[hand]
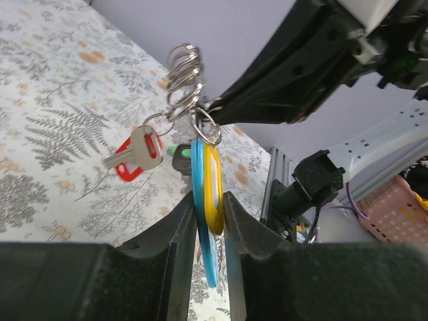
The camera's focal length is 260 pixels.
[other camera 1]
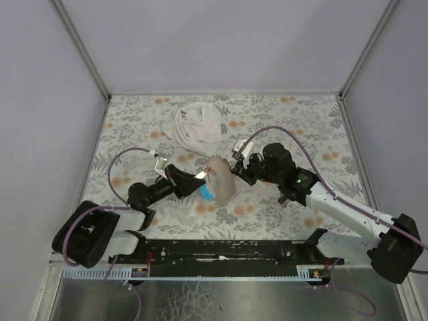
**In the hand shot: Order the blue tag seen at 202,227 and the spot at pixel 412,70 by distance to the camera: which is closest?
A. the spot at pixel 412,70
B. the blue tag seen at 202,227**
B

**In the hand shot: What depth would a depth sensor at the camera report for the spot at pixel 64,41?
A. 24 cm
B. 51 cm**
B

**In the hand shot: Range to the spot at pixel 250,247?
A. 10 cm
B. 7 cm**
B

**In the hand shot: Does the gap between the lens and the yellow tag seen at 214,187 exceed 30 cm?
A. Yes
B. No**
B

